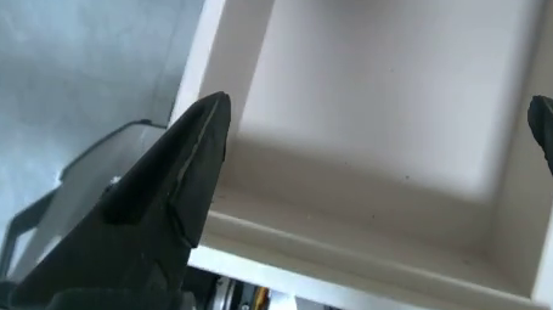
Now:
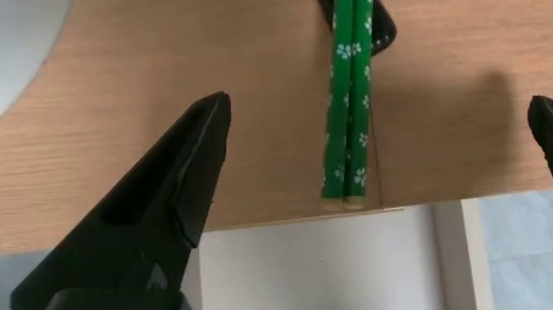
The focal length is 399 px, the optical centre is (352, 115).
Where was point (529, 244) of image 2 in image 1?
out of view
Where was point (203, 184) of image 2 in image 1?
on the gripper
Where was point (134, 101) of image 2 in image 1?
out of view
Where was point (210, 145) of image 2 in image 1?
on the gripper
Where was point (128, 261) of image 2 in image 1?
on the gripper
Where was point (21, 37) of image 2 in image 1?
out of view
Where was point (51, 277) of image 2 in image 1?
on the gripper
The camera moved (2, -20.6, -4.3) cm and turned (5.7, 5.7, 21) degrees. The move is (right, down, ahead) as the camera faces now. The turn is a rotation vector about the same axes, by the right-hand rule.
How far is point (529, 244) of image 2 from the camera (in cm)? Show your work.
Match in image 1: out of view, so can't triangulate
Estimated depth ≈ 85.7 cm
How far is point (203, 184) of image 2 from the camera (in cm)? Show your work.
Match in image 1: it moves with the camera, so can't triangulate
Estimated depth ≈ 10.2 cm
